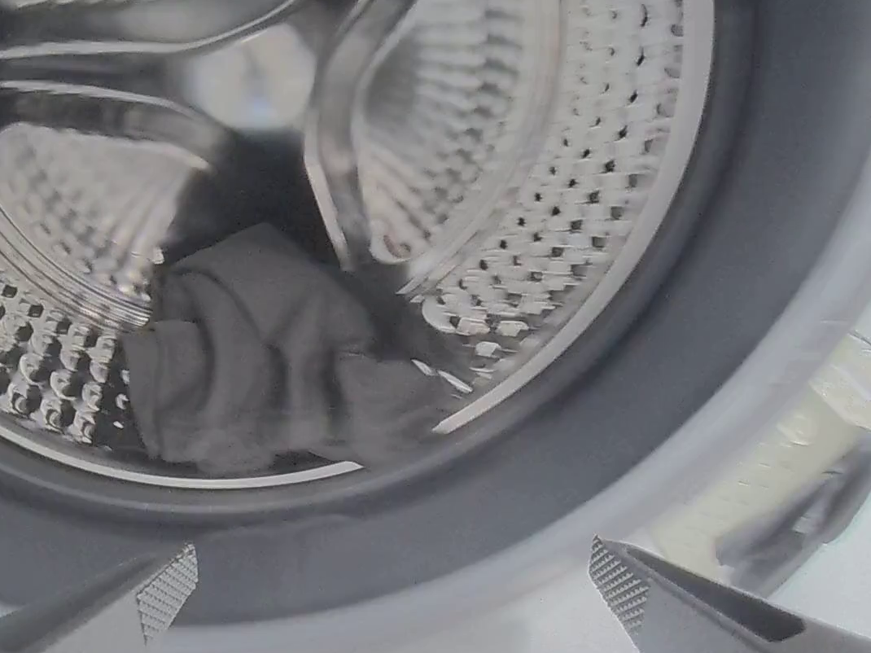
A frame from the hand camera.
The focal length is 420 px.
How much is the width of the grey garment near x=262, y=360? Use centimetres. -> 12.3 cm
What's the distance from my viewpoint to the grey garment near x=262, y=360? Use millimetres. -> 201 mm
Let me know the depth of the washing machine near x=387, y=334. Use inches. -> 9.0 in
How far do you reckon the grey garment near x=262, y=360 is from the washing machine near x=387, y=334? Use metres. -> 0.068 m
